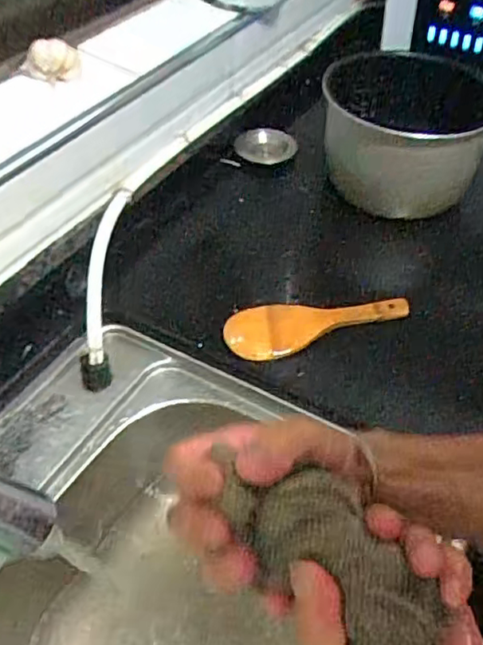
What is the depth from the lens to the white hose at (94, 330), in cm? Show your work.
Edges: (115, 193), (93, 392)
Physical size across the view ~ 21.6 cm
Apparent size = sqrt((115 - 93)**2 + (392 - 193)**2) = 200 px
Focal length ~ 600 px
Distance from the camera = focal length * physical size / apparent size = 600 * 21.6 / 200 = 64.8 cm
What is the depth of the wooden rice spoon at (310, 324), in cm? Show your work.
Edges: (223, 332), (409, 314)
Physical size across the view ~ 20.1 cm
Apparent size = sqrt((409 - 223)**2 + (332 - 314)**2) = 187 px
Distance from the camera = focal length * physical size / apparent size = 600 * 20.1 / 187 = 64.5 cm
